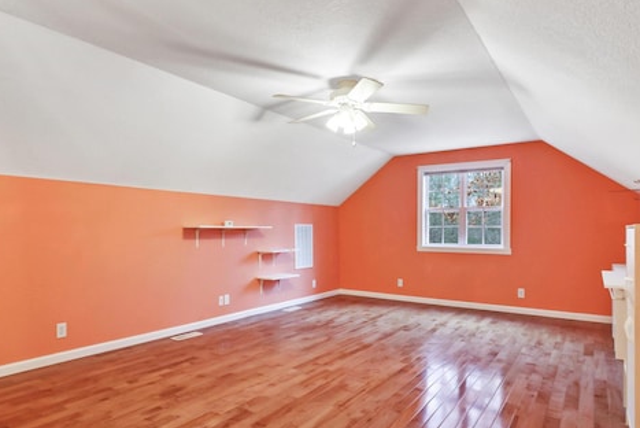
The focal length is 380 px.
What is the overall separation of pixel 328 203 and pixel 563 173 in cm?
372

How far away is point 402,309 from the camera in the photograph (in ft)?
19.9

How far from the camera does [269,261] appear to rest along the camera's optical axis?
5.98m

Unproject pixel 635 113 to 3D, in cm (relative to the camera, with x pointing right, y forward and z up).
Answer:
(185, 233, 58)

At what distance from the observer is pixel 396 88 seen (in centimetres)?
367

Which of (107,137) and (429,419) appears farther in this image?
(107,137)

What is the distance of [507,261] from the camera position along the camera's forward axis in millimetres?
5811

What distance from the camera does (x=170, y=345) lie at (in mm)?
4175

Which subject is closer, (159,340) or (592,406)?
(592,406)

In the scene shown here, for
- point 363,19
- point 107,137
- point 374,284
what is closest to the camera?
point 363,19

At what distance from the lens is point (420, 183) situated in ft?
21.7

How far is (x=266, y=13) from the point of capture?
2.34 m

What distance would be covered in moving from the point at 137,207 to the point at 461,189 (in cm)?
481

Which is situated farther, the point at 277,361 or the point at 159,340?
the point at 159,340

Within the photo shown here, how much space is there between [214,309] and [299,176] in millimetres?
2315

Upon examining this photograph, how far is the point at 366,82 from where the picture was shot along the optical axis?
297cm

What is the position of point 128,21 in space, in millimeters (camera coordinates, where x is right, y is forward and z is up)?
(-1195, 2451, 1188)

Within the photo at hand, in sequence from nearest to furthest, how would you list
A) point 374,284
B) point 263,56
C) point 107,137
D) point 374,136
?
1. point 263,56
2. point 107,137
3. point 374,136
4. point 374,284

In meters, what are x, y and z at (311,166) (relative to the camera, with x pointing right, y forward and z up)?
(-0.13, 5.85, 0.69)

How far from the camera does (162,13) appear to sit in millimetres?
2346

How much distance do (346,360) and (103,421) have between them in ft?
7.01

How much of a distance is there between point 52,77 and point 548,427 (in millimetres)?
4237

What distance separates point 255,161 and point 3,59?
278 cm
